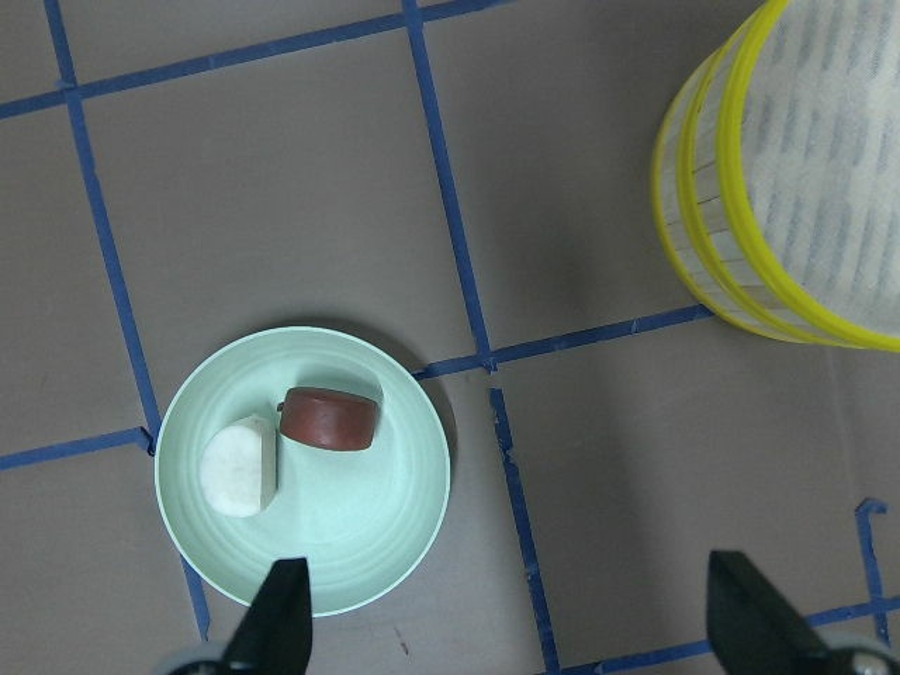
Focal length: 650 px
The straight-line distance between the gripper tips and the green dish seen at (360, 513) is thirty-two centimetres.
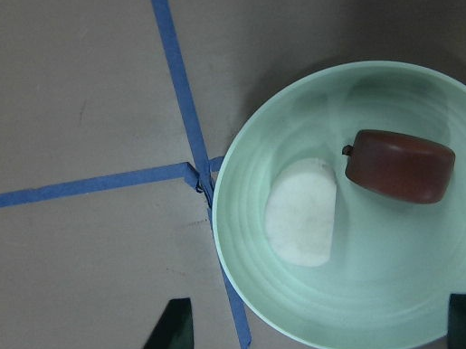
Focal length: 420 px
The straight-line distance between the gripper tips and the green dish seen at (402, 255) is fifteen centimetres.
